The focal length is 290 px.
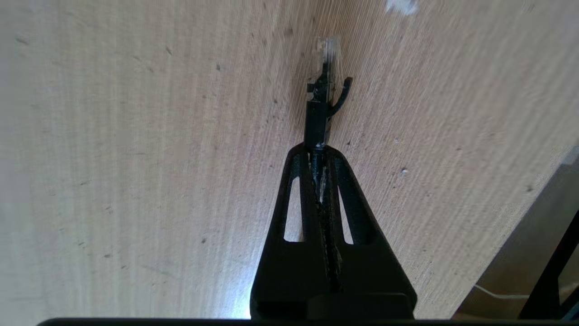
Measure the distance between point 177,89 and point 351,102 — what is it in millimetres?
69

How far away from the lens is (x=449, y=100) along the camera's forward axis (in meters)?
0.12

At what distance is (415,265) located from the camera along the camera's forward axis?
0.520 feet

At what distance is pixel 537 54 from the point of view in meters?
0.11

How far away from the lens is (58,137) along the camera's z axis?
0.12 metres

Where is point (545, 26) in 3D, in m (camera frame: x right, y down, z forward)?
(0.091, -0.050, 0.104)

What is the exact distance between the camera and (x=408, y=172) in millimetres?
132

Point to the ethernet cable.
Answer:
(316, 119)

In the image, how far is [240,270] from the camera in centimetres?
15.9

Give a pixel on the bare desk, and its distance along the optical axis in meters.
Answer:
(136, 159), 0.129 meters

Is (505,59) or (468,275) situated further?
(468,275)

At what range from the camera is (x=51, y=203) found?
0.463 feet

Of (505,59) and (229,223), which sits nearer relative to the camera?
(505,59)

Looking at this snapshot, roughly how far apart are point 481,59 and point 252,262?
138 millimetres

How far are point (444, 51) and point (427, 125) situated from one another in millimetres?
29

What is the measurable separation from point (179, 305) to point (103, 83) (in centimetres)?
12.8

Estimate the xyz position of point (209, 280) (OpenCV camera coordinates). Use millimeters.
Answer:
(-46, 63, 162)

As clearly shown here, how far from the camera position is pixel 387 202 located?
14.0cm
